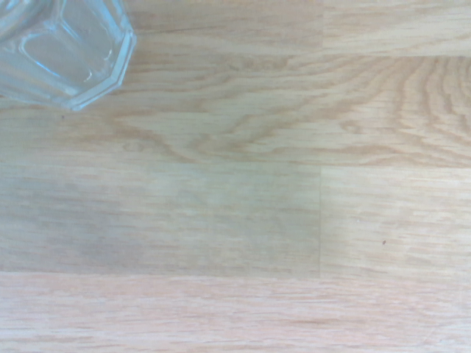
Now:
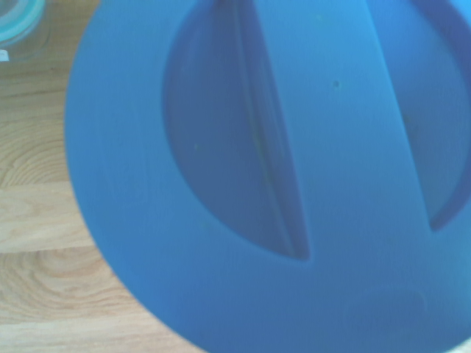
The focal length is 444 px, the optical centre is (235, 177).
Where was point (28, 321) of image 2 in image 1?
out of view
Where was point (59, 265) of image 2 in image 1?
out of view
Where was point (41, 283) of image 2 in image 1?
out of view
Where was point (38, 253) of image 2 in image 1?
out of view
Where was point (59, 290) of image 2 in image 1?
out of view
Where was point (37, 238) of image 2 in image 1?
out of view
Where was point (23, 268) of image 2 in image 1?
out of view
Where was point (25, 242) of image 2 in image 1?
out of view
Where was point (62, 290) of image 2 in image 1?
out of view
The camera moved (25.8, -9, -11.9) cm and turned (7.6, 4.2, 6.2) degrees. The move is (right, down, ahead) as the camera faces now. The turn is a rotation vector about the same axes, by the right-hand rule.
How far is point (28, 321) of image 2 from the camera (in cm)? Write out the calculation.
Match in image 1: out of view, so can't triangulate
Depth by eye ≈ 29.8 cm
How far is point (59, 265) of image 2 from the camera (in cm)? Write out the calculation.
Match in image 1: out of view, so can't triangulate
Depth by eye ≈ 30.5 cm
